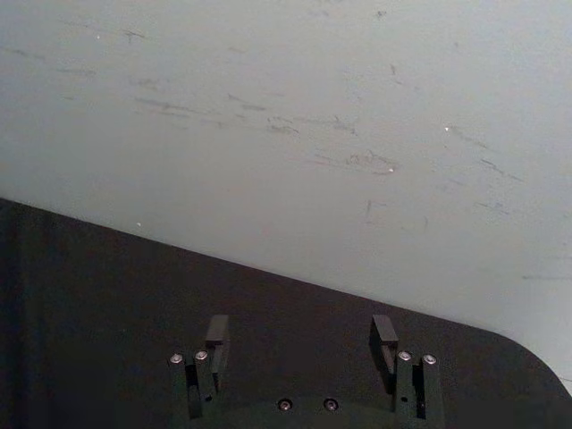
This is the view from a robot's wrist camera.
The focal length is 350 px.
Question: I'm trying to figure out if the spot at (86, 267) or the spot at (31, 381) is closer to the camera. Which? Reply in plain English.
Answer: I'd say the spot at (31, 381).

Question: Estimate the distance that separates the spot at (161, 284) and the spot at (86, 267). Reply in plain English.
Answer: Just about 3.0 in.

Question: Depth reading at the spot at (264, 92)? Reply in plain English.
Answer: That's 13.4 in.

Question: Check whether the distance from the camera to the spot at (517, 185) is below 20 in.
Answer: Yes.

